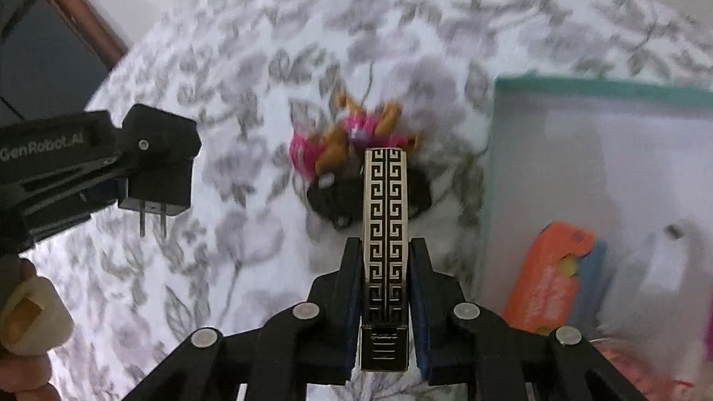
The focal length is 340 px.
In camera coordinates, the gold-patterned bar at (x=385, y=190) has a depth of 113 millimeters.
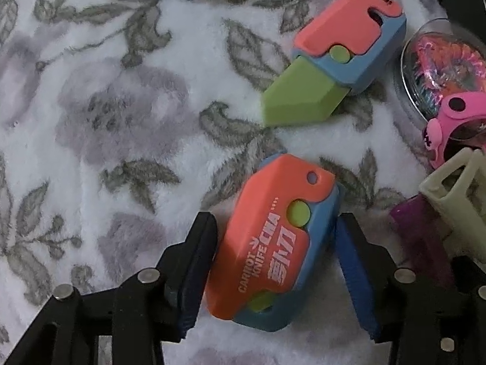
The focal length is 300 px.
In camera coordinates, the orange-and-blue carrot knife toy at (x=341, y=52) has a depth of 131 millimeters.
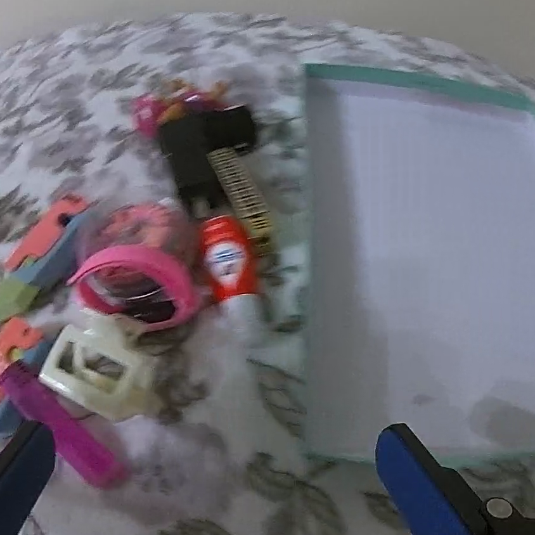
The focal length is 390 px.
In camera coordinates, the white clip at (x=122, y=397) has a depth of 172 millimeters.
